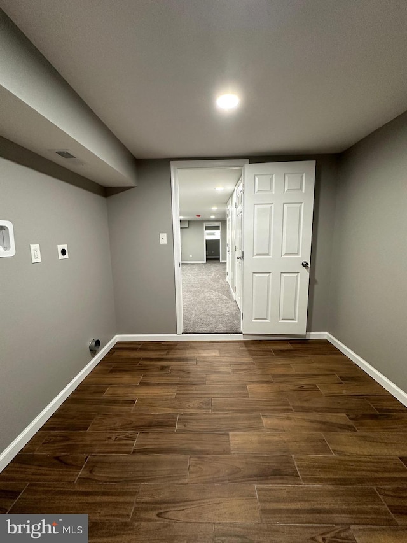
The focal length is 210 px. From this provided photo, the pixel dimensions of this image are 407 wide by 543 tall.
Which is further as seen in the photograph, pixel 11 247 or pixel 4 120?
pixel 11 247

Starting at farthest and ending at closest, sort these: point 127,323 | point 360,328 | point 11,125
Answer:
point 127,323
point 360,328
point 11,125

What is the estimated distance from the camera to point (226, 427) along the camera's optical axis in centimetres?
148

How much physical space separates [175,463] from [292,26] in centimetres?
228

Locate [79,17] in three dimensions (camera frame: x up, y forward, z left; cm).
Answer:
(104, 87, 51)

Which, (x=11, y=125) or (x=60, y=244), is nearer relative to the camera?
(x=11, y=125)

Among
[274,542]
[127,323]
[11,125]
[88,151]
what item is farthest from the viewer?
[127,323]

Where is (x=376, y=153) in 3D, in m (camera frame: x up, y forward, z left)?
(1.06, 1.90, -1.55)

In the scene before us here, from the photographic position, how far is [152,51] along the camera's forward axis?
40.8 inches

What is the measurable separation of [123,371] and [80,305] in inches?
30.8

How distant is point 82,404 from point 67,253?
125cm

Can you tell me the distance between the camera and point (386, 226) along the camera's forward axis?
1.83 m

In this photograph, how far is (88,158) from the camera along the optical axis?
5.24ft

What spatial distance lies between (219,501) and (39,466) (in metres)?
1.04

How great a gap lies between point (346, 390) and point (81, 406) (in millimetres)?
2203

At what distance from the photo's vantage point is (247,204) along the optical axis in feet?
8.04

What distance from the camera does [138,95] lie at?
134 centimetres

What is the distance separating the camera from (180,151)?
226 centimetres

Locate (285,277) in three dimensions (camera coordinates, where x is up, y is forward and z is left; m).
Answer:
(-0.07, 2.55, -0.99)

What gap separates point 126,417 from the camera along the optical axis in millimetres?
1577

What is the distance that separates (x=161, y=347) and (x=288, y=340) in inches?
63.0

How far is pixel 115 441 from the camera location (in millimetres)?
1385

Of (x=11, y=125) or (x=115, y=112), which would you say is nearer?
(x=11, y=125)
